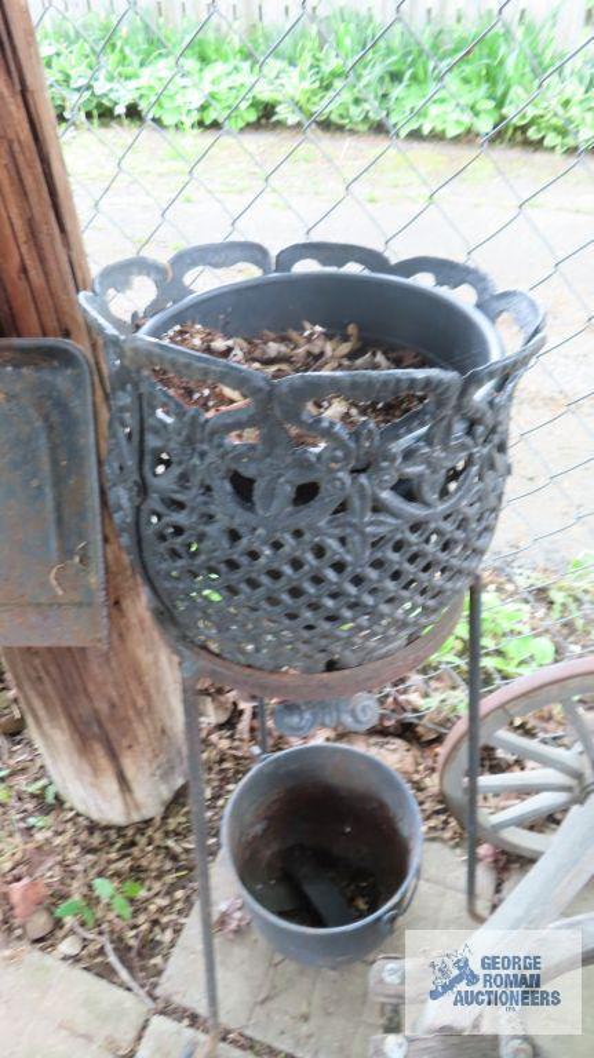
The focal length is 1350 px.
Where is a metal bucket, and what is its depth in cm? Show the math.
Position in the image: (324, 850)
Edges: (310, 745), (338, 963)
Size in pixels = sqrt((338 - 310)^2 + (963 - 745)^2) = 220 px
True size: about 23.1 cm
Depth = focal length * true size / size in pixels = 1350 * 23.1 / 220 = 141.8 cm
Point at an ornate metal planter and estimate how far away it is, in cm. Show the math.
Position in the image: (330, 492)
Edges: (234, 682), (379, 256)
Size in pixels = sqrt((379 - 234)^2 + (682 - 256)^2) = 450 px
True size: about 33.7 cm
Depth = focal length * true size / size in pixels = 1350 * 33.7 / 450 = 101.1 cm
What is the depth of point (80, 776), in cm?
148.0
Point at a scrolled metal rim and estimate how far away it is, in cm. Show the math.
Position in the image: (287, 262)
Edges: (97, 274), (539, 307)
Size in pixels = sqrt((539 - 97)^2 + (307 - 274)^2) = 443 px
True size: about 38.9 cm
Depth = focal length * true size / size in pixels = 1350 * 38.9 / 443 = 118.5 cm
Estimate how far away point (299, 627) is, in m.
1.022
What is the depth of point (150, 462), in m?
1.013
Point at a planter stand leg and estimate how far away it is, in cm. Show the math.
Position in the image: (201, 842)
Edges: (188, 657), (215, 1051)
Size in pixels = sqrt((215 - 188)^2 + (1051 - 657)^2) = 395 px
True size: about 34.7 cm
Depth = focal length * true size / size in pixels = 1350 * 34.7 / 395 = 118.6 cm
